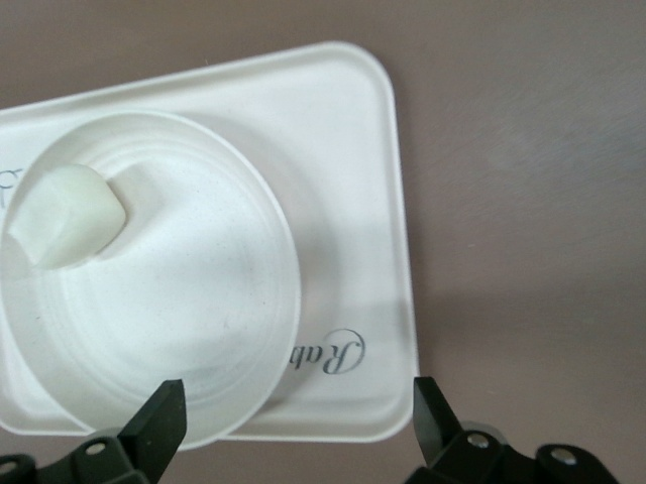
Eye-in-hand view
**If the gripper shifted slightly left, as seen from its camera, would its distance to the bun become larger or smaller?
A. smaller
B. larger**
A

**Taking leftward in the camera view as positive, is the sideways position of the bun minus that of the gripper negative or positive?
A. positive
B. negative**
A

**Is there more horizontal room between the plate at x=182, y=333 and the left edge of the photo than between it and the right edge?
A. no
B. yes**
A

